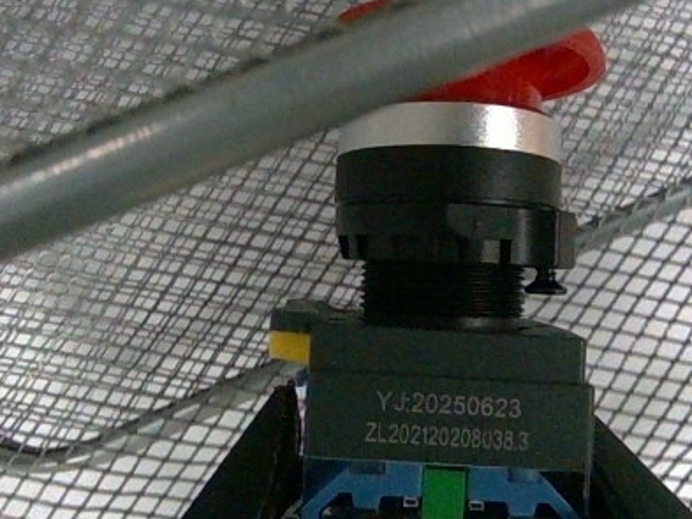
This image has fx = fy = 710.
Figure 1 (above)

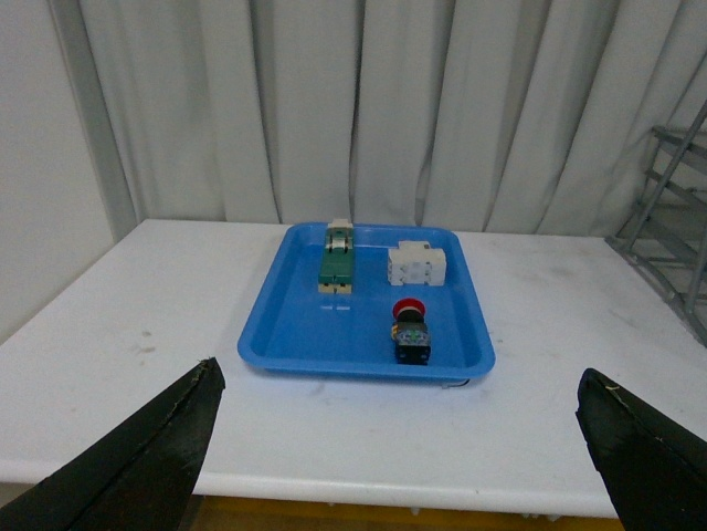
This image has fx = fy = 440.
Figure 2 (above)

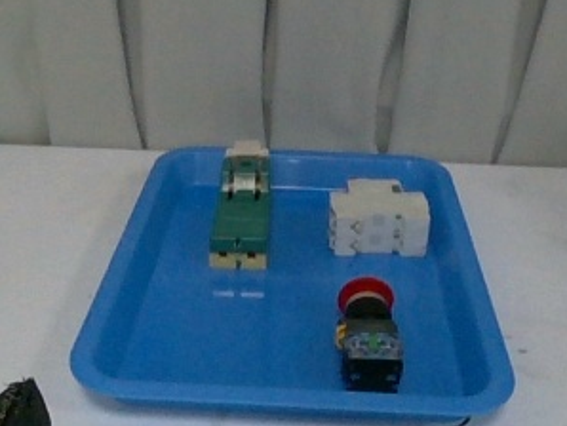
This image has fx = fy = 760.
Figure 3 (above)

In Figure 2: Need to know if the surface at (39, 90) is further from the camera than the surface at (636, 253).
No.
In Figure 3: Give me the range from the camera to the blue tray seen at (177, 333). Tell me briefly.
51.5 centimeters.
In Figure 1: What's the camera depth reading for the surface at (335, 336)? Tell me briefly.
Approximately 7.7 centimeters.
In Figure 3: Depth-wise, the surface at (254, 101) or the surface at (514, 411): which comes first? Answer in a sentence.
That would be the surface at (514, 411).
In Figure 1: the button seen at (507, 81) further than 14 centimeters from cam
No.
